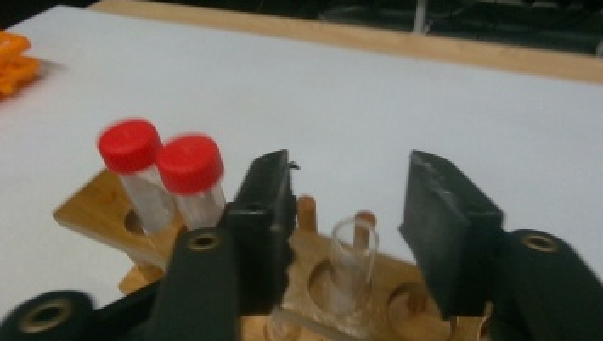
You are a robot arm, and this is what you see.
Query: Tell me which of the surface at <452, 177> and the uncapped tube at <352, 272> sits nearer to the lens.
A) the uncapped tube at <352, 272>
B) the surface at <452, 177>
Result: B
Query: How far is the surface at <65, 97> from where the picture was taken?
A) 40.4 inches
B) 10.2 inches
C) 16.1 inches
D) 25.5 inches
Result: C
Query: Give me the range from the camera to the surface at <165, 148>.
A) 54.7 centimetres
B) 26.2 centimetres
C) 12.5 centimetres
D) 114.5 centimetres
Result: C
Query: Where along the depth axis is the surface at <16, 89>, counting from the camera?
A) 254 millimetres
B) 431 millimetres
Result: B
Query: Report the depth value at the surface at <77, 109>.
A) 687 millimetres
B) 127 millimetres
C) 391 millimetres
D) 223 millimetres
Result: C
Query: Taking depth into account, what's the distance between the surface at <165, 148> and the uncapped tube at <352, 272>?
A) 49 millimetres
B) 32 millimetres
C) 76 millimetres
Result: C
